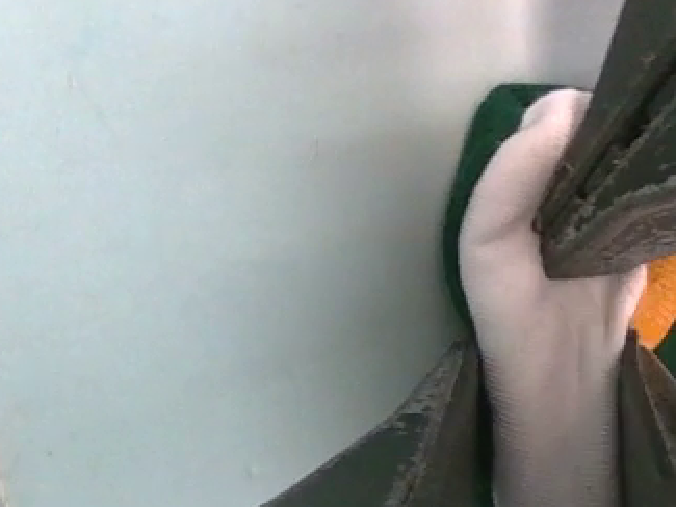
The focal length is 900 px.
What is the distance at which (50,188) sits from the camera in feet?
0.39

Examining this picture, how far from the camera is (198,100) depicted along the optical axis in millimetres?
127

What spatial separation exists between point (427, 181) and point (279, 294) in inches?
1.18

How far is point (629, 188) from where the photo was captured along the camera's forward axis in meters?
0.11

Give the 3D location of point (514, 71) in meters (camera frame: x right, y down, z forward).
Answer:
(0.030, -0.031, 0.152)

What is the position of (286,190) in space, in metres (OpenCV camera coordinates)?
(-0.007, -0.009, 0.135)

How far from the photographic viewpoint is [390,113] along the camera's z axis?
141mm

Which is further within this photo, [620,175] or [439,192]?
[439,192]

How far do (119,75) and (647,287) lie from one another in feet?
0.28

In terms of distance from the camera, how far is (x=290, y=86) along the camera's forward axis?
0.434 ft

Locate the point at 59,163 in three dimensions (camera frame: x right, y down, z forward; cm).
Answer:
(-3.2, -1.1, 11.9)

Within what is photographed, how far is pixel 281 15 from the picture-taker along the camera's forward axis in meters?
0.13

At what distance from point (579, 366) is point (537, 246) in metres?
0.02

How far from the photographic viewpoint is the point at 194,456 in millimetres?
134

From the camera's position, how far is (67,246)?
12.1cm

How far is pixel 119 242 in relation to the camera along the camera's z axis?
0.409 ft

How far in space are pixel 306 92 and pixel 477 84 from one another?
0.102ft

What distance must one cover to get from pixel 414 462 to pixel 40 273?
5.4 cm
